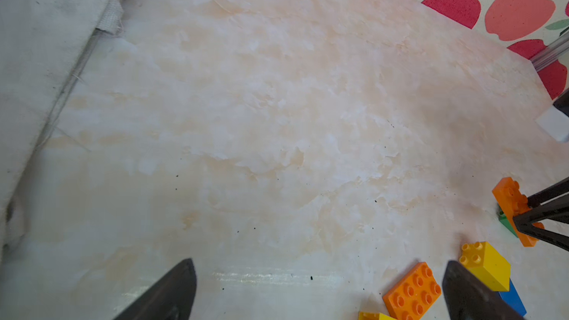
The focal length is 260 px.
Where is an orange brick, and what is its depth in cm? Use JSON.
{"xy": [414, 295], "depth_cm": 24.8}
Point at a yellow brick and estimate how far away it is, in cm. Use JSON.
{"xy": [482, 260], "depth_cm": 28.4}
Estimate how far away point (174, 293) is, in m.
0.082
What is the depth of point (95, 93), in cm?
21.8
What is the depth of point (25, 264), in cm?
15.9
